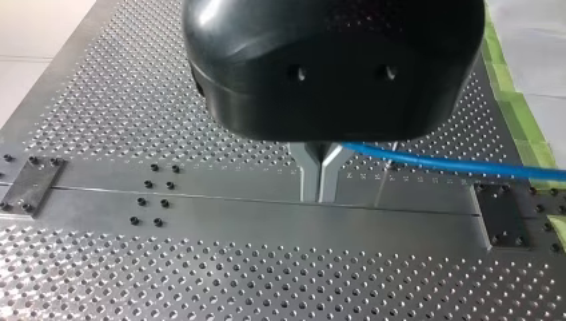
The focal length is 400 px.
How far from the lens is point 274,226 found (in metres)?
0.52

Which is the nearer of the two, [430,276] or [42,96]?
[430,276]

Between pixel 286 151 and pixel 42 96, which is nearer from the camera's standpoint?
pixel 286 151

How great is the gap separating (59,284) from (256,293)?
0.23 metres

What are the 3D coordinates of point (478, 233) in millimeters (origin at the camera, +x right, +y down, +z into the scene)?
(242, 76, 517)

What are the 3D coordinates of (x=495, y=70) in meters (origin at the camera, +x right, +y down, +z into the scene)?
(0.379, -0.187, 0.742)

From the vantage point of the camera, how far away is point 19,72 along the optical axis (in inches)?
28.37

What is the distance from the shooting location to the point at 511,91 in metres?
0.70

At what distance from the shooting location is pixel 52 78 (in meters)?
0.71

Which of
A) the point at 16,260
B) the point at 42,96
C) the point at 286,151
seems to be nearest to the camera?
the point at 16,260

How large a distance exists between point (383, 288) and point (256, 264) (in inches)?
5.90

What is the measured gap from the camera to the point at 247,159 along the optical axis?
59.2cm

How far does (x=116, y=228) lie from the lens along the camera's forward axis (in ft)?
1.68

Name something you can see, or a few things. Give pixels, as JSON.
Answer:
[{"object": "cable", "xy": [434, 161]}]

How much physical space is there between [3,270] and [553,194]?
70.7cm

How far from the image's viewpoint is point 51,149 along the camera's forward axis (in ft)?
1.96

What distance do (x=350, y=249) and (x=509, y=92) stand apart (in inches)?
17.01

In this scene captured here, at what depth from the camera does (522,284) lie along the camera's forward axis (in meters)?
0.47
